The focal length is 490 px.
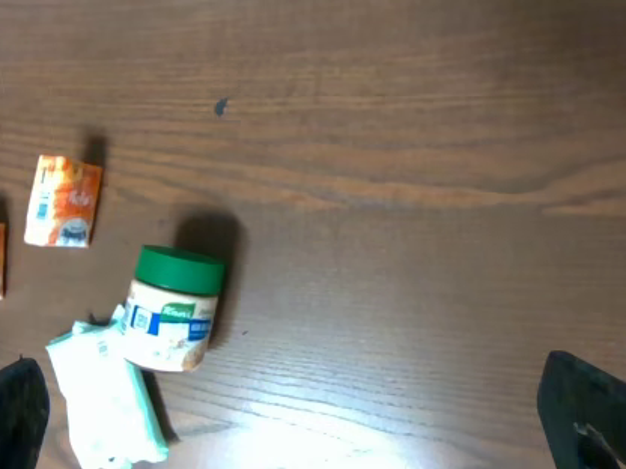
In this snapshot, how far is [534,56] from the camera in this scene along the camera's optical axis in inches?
14.06

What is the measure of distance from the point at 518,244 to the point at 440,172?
75 millimetres

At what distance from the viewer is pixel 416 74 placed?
0.376 m

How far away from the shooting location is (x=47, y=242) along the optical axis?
0.387m

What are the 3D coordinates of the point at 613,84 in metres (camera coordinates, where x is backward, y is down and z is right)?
(-0.345, -0.104, 0.207)

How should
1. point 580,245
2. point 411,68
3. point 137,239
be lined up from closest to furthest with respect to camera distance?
1. point 580,245
2. point 411,68
3. point 137,239

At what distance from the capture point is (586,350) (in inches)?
13.47

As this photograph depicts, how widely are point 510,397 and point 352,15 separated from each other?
0.311 metres

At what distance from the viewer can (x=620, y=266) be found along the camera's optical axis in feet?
1.114

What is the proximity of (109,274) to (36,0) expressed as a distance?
287 millimetres

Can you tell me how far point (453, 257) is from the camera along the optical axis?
364mm

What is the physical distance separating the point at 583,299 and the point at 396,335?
12.9 centimetres

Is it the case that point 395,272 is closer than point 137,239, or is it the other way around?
point 395,272

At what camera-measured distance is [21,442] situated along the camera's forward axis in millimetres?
86

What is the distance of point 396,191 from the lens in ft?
1.231

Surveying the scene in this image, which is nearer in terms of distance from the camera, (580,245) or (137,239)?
(580,245)

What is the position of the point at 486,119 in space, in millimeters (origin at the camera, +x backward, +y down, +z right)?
(-363, -85, 127)

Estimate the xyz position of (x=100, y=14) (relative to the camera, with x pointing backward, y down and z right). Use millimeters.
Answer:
(-444, -209, -202)

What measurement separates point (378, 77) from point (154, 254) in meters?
0.219

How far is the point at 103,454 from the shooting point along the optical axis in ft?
1.295

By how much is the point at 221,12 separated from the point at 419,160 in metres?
0.214

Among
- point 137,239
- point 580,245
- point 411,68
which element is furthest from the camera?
point 137,239

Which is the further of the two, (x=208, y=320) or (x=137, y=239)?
(x=137, y=239)
